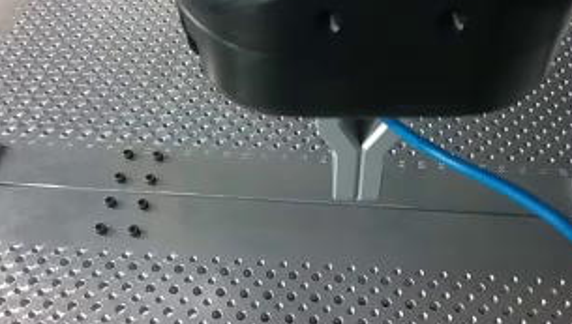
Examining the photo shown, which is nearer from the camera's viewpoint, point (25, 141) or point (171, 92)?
point (25, 141)

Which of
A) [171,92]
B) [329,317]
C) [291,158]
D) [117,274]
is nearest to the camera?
[329,317]

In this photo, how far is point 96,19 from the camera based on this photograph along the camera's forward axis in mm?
734

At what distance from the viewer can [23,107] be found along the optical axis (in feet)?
2.08

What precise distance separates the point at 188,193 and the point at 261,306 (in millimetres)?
139

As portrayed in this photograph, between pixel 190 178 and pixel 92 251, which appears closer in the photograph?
pixel 92 251

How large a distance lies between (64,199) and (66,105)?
0.13 meters

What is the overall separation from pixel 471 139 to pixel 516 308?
19.0 centimetres

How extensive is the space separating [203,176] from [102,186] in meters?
0.10

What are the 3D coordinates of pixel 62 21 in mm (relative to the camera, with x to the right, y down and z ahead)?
(-279, -176, 733)

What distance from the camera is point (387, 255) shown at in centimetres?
50.3

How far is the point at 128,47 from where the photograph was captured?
698 millimetres

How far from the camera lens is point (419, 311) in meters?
0.47

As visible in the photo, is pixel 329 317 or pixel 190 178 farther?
pixel 190 178

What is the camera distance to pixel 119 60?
0.68 meters

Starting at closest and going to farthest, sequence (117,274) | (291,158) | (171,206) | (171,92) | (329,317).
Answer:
1. (329,317)
2. (117,274)
3. (171,206)
4. (291,158)
5. (171,92)

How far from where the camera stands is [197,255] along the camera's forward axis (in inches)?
20.00

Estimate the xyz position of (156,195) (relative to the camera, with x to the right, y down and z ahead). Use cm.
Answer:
(-12.4, 3.2, 55.2)

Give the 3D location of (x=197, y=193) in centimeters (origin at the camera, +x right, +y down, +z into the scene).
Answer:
(-8.5, 3.1, 55.2)

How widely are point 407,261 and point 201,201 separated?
0.20 m

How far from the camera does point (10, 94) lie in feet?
2.12

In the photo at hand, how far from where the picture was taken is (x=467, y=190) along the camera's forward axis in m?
0.55

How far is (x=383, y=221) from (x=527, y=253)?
0.13 meters
